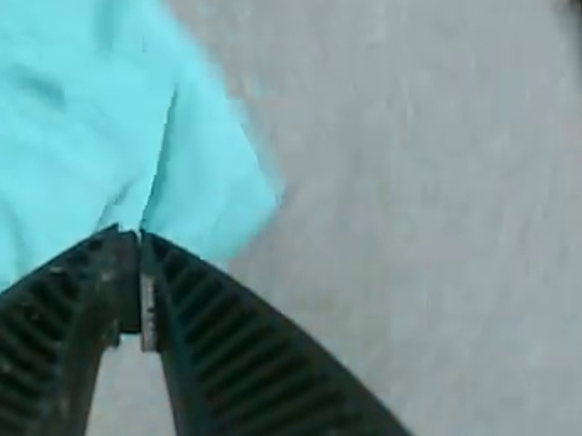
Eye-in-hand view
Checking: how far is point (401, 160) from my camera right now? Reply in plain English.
Point (401, 160) is at a depth of 36.3 centimeters.
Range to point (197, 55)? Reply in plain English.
From the lens, point (197, 55) is about 30.0 centimeters away.
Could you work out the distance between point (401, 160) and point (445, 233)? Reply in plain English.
The estimated distance from point (445, 233) to point (401, 160) is 4.6 centimeters.
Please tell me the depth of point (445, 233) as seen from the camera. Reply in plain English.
Along the camera's viewing axis, point (445, 233) is 38.5 centimeters out.
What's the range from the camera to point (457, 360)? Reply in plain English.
The camera sees point (457, 360) at a depth of 40.4 centimeters.
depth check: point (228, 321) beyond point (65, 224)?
No.
